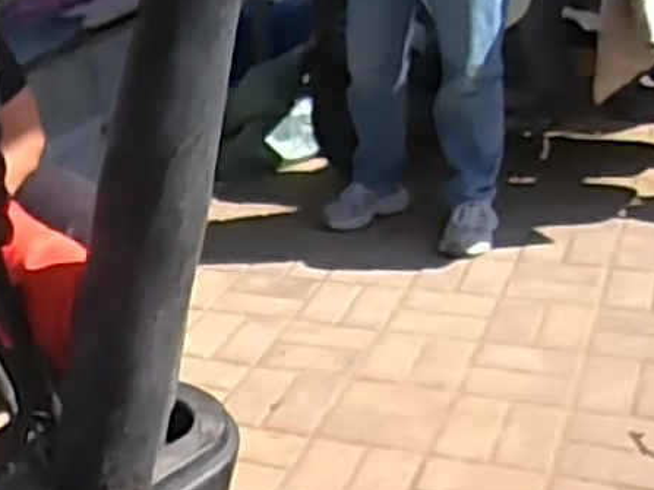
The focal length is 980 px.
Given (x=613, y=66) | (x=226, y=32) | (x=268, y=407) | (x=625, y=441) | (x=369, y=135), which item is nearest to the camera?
(x=226, y=32)

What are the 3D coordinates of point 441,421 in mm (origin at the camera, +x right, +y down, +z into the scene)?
(188, 294, 1620)

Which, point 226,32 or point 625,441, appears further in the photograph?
point 625,441

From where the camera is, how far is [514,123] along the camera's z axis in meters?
2.560

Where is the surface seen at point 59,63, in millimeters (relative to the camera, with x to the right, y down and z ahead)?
(-662, -443, 2443)

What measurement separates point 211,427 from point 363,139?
197.2cm

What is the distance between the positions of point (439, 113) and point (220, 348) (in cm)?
68.4

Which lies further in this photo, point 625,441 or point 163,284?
point 625,441

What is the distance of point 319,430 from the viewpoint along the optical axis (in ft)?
5.362

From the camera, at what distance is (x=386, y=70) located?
7.368 feet

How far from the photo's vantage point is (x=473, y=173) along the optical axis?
218.1cm

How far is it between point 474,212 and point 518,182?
0.388 m

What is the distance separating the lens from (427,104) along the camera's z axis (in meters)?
2.271

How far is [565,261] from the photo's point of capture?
6.903ft

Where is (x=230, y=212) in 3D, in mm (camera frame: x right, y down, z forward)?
(-253, -80, 2563)

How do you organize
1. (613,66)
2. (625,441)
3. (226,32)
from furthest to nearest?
1. (613,66)
2. (625,441)
3. (226,32)

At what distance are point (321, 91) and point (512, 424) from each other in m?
1.191

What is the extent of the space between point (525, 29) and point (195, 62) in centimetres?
230.1

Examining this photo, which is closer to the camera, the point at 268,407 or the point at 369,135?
the point at 268,407

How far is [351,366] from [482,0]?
2.506 ft

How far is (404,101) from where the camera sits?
225.9cm

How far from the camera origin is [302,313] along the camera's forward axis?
198.3cm

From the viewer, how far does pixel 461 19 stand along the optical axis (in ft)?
6.578
